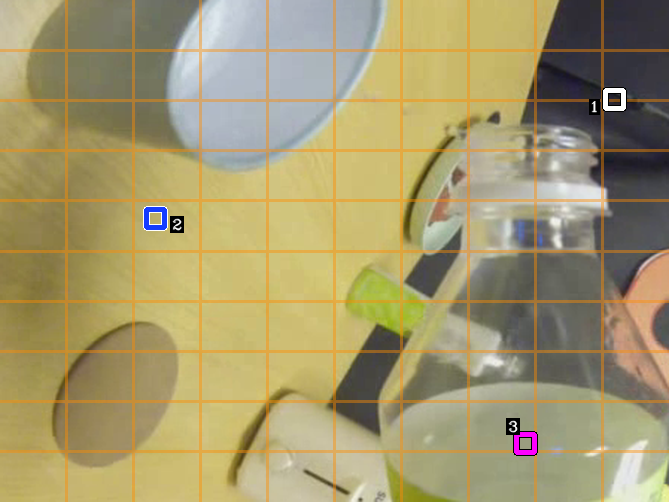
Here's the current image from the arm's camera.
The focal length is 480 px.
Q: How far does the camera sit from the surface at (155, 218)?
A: It's 275 millimeters away.
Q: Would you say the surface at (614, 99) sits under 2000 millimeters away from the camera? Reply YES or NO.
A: YES
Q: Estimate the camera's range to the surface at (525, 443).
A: Looks like 69 millimeters.
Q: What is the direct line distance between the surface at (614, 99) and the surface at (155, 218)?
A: approx 937 millimeters
